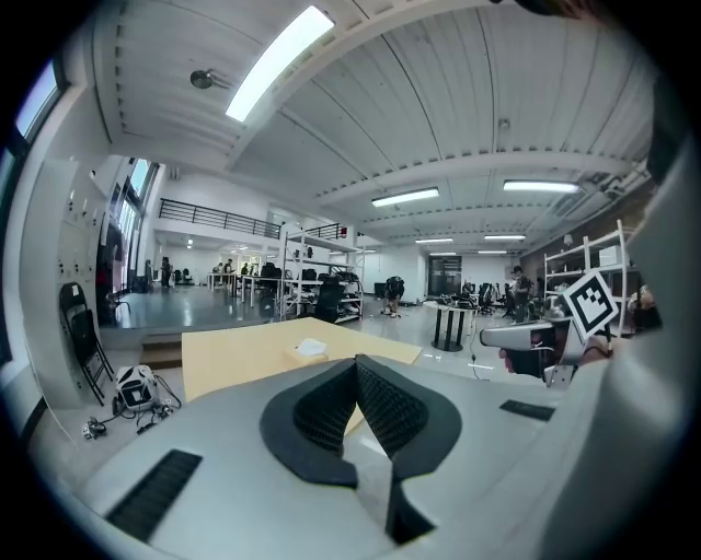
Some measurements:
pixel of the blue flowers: Blue flowers not visible.
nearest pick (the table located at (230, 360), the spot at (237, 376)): spot at (237, 376)
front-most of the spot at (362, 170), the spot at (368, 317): spot at (362, 170)
